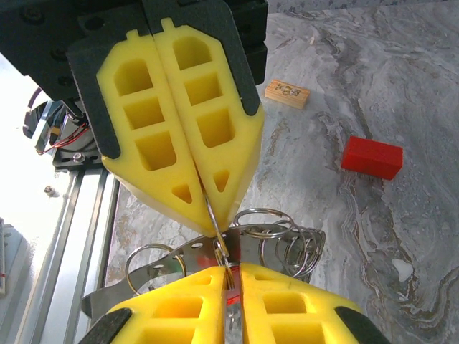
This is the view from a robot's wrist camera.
Input: The block @ (368, 157): how wide? Use centimeters.
Output: Around 3.8 cm across.
